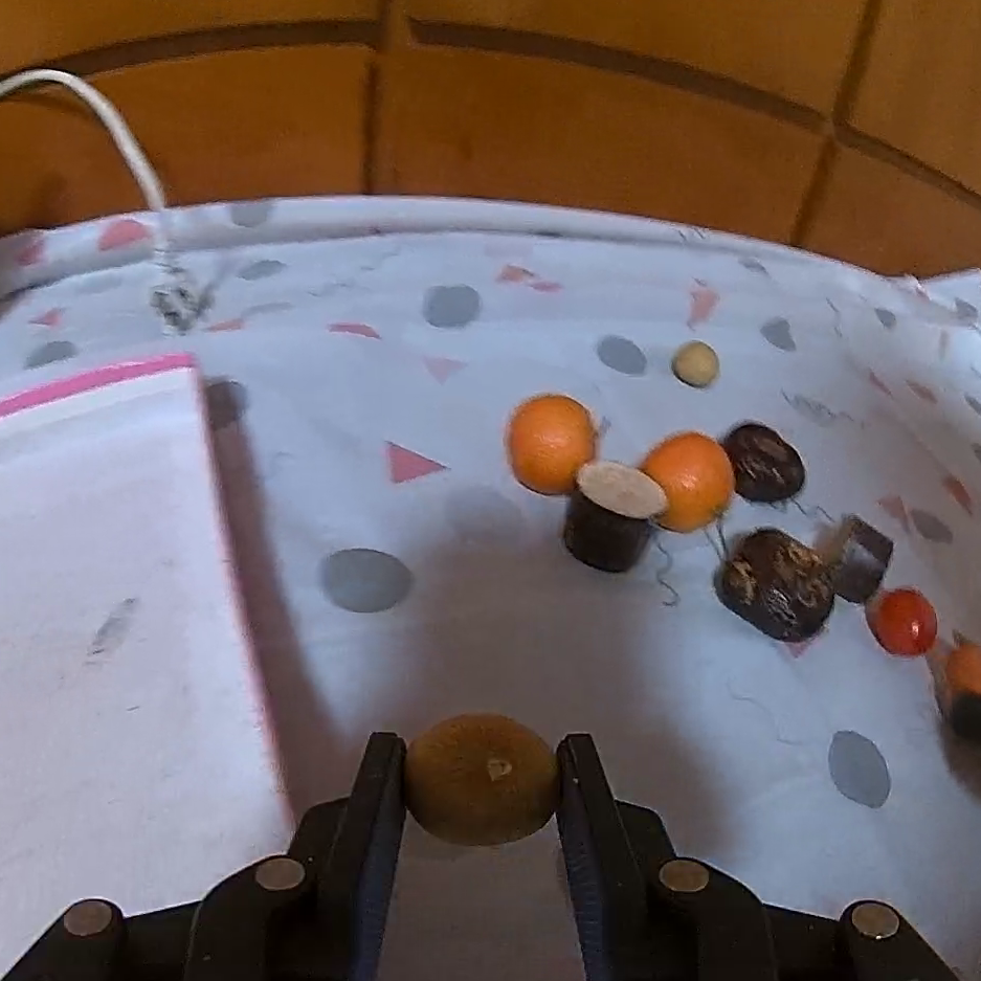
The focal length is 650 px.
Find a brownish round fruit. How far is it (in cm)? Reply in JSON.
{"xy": [480, 779], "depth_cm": 10.4}
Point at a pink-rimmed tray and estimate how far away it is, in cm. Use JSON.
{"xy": [14, 713], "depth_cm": 16.0}
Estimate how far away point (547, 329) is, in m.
0.343
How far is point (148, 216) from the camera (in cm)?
33.6
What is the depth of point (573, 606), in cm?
22.2
